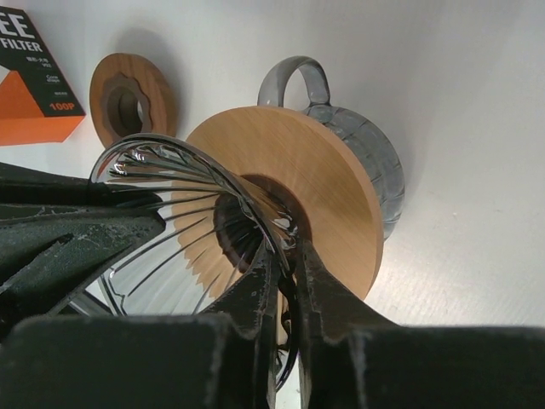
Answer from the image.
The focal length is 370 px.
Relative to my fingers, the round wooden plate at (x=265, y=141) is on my left.
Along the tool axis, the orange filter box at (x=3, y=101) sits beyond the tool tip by 0.198 m.
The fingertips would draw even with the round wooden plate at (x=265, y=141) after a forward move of 0.041 m.
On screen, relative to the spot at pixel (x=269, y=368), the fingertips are higher.
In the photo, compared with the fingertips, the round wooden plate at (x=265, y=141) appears higher.
